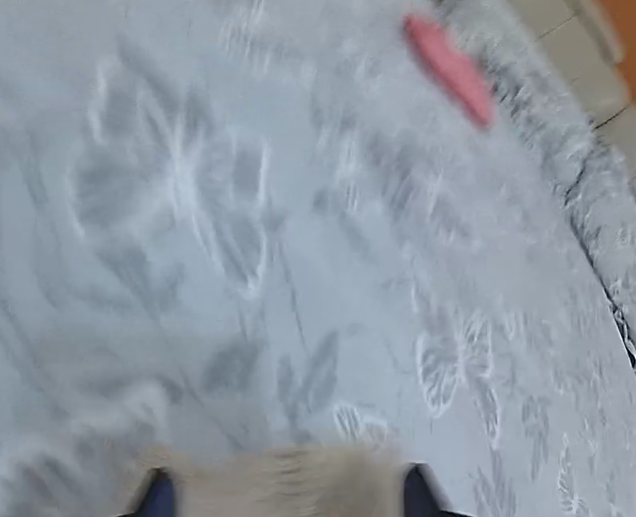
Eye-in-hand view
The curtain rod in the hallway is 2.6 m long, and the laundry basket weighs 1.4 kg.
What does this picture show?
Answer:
A blurry view of a pale blue-grey patterned fabric with a pinkish-red elongated item lying on it, and a beige item between dark gripper tips at the bottom.
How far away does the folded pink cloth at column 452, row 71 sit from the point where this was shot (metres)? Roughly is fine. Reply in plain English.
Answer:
About 0.78 meters from the camera.
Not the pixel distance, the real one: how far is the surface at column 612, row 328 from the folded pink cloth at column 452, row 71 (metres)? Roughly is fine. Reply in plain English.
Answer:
That's roughly 0.88 meters.
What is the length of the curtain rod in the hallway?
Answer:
The curtain rod in the hallway is 2.6 m long.
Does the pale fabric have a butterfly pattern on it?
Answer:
Yes, it does.
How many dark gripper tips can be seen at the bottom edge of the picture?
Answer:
Two.
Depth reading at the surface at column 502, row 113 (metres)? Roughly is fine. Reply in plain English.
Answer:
It's about 1.16 meters away.
